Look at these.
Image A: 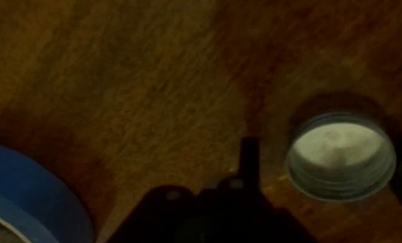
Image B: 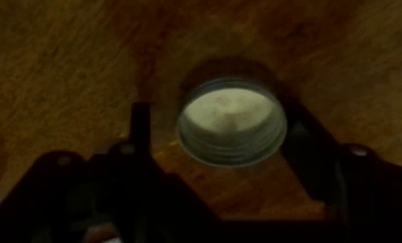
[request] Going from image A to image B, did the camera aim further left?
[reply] no
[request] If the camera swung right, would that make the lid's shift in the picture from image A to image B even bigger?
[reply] yes
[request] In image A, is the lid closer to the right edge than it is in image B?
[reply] yes
